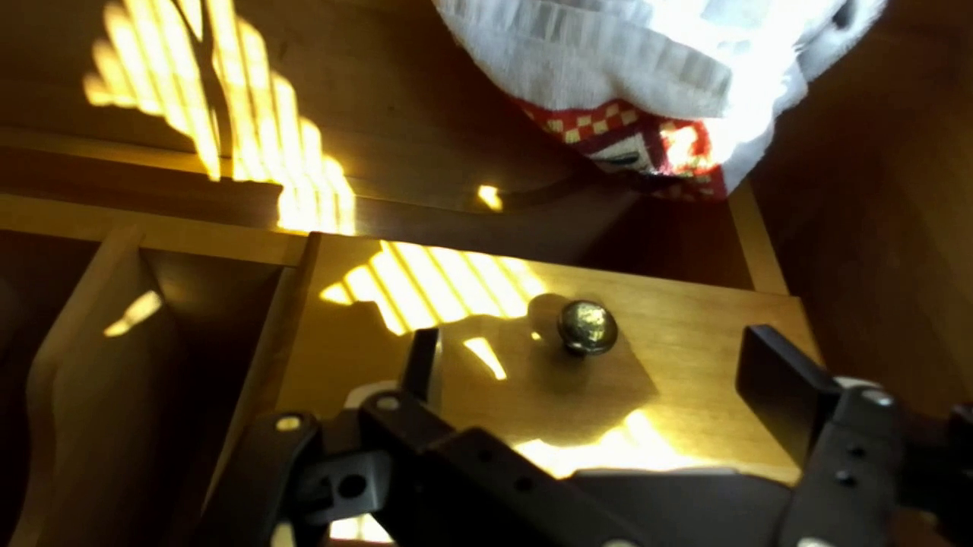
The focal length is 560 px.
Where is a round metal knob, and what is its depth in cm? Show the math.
Position in the image: (586, 321)
Edge pixels: (558, 328), (617, 328)
Size in pixels = 617 - 558 = 59 px
Physical size ≈ 2.2 cm
Distance from the camera = focal length · physical size / size in pixels = 560 · 2.2 / 59 = 20.9 cm
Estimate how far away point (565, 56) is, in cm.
24.2
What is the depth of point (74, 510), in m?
0.203
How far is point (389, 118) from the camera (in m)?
0.371
